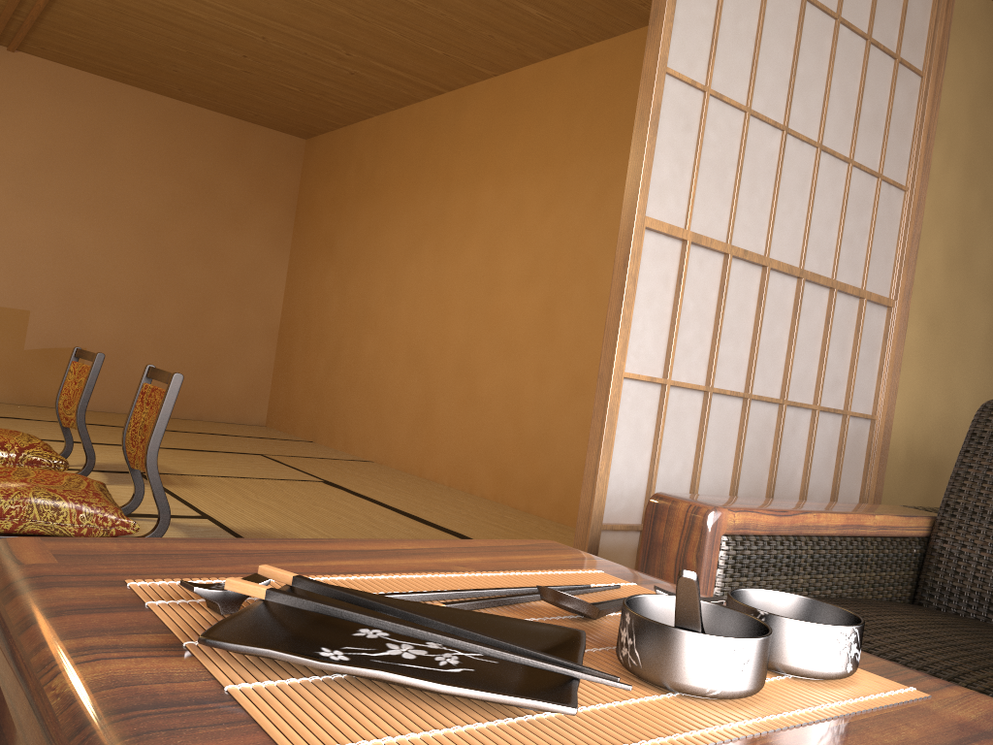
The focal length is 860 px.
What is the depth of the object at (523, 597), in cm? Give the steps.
Edge pixels: (442, 604), (621, 600)
True size ≈ 12.9 cm
Size in the image = sqrt((621 - 442)^2 + (604 - 600)^2) = 179 px
Depth = focal length * true size / size in the image = 860 * 12.9 / 179 = 62.0 cm
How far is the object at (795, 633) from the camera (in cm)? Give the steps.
Edge pixels: (726, 604), (863, 631)
True size ≈ 9.0 cm
Size in the image = sqrt((863 - 726)^2 + (631 - 604)^2) = 140 px
Depth = focal length * true size / size in the image = 860 * 9.0 / 140 = 55.3 cm
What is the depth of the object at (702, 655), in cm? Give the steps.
Edge pixels: (617, 634), (767, 662)
True size ≈ 8.7 cm
Size in the image = sqrt((767 - 617)^2 + (662 - 634)^2) = 153 px
Depth = focal length * true size / size in the image = 860 * 8.7 / 153 = 48.9 cm
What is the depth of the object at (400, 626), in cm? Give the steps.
Edge pixels: (226, 580), (629, 685)
True size ≈ 21.6 cm
Size in the image = sqrt((629 - 226)^2 + (685 - 580)^2) = 416 px
Depth = focal length * true size / size in the image = 860 * 21.6 / 416 = 44.7 cm
